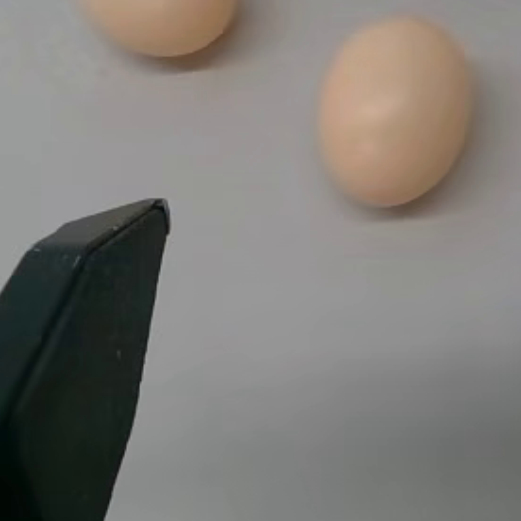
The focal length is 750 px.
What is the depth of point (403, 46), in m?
0.175
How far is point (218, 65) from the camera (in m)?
0.218
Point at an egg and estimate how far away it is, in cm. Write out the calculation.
Location: (395, 104)
Edges: (396, 17), (396, 204)
Size in pixels = 204 − 17 = 187 px
Actual size ≈ 4.5 cm
Depth = focal length × actual size ÷ size in pixels = 750 × 4.5 ÷ 187 = 18.0 cm
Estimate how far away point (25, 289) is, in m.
0.070
